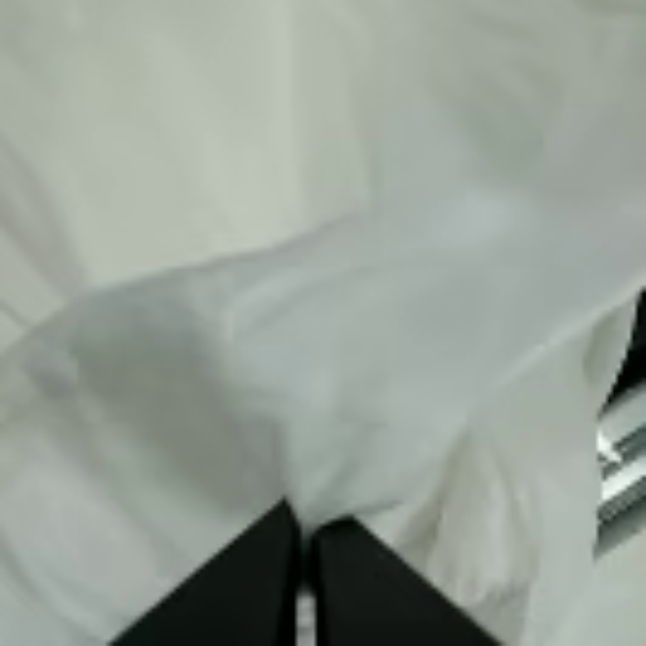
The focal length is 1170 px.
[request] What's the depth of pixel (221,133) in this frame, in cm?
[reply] Approximately 32.2 cm.
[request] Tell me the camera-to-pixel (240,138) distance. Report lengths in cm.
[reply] I'd estimate 32.4 cm.
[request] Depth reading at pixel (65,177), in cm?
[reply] Approximately 30.6 cm.
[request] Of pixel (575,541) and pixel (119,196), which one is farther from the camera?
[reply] Pixel (575,541), by depth.
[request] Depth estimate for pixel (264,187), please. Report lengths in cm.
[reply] 32.6 cm from the camera.
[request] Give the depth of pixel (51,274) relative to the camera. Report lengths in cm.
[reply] About 30.5 cm from the camera.
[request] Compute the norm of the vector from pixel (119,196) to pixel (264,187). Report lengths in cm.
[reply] Close to 4.2 cm.
